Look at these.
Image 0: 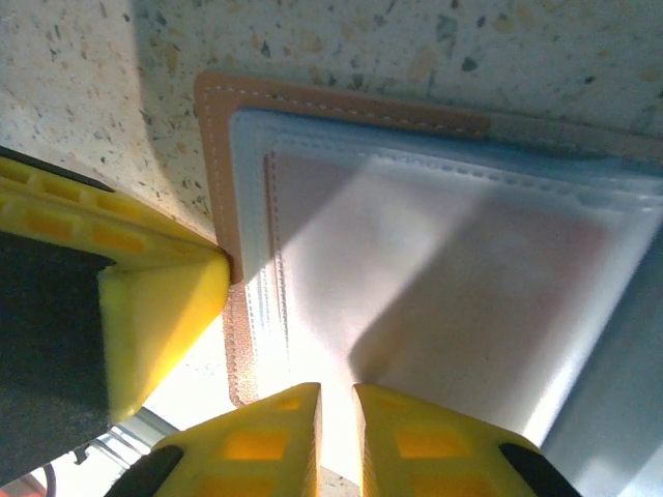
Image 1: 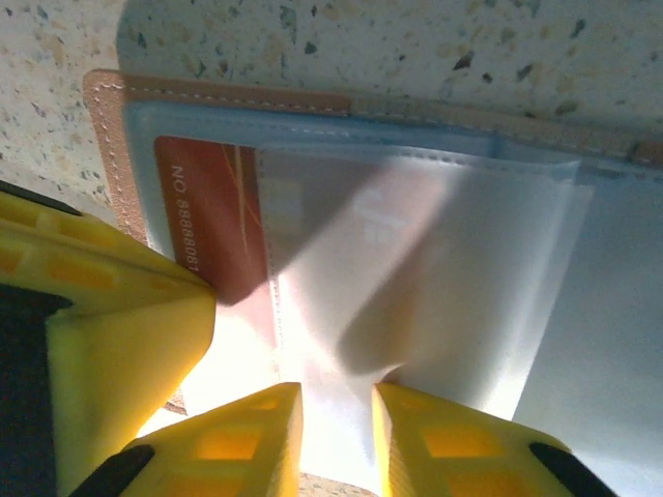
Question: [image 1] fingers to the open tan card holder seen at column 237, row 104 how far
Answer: approximately 68 mm

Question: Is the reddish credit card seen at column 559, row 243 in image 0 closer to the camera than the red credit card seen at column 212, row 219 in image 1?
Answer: yes

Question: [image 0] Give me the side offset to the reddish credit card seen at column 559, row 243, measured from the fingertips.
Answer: 32 mm to the right

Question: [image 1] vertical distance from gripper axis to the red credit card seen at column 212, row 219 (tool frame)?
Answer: 41 mm up

